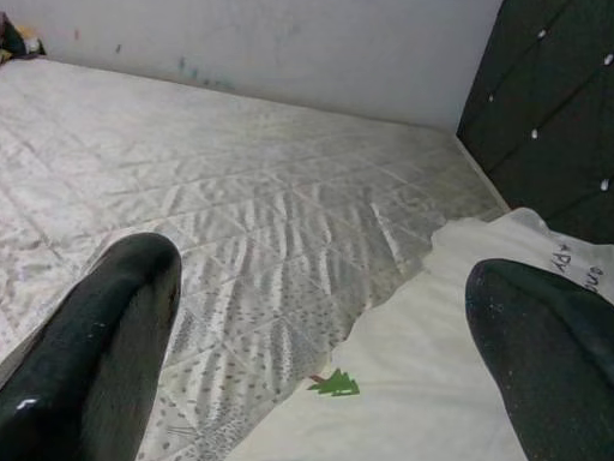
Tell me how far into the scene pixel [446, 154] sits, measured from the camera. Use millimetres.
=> 1307
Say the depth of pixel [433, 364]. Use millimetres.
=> 445
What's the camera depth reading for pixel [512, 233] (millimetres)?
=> 663
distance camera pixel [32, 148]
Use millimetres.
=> 936
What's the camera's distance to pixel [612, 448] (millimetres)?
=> 63
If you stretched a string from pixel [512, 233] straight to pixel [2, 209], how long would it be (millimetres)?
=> 764
